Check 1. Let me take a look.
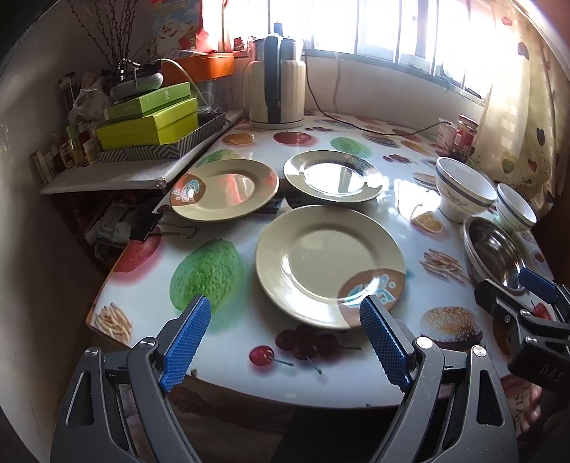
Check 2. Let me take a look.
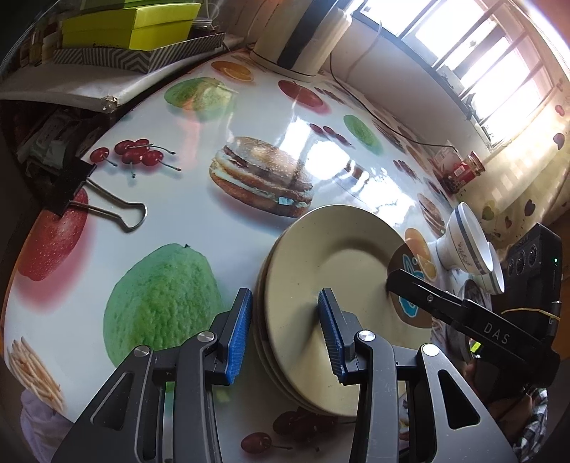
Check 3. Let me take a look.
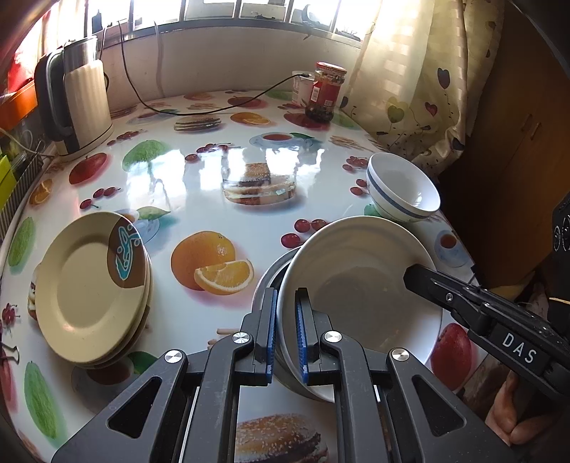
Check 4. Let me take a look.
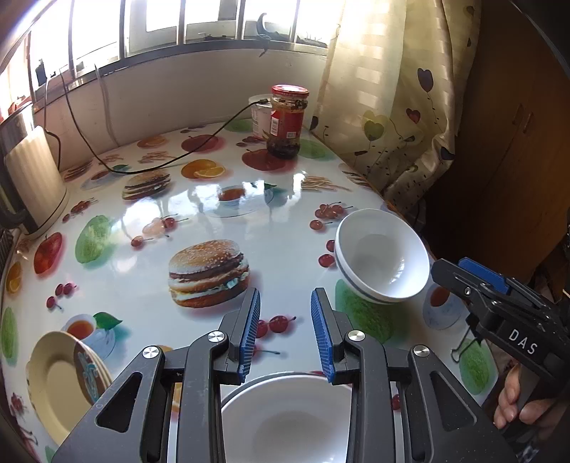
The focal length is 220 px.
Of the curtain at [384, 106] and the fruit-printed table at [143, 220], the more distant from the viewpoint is the curtain.
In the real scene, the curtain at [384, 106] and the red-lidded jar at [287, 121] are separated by 10in, point to point.
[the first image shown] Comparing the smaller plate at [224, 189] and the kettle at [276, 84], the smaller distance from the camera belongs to the smaller plate.
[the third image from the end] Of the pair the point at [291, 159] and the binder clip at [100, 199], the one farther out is the point at [291, 159].
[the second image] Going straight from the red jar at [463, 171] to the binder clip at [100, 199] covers 27in.
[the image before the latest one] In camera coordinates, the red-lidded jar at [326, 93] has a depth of 15in.
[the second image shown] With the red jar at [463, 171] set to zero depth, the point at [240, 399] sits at -12in.
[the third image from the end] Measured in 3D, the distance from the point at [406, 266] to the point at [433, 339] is 5in.
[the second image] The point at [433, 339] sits 7in from the camera.
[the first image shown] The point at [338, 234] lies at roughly 9in from the camera.
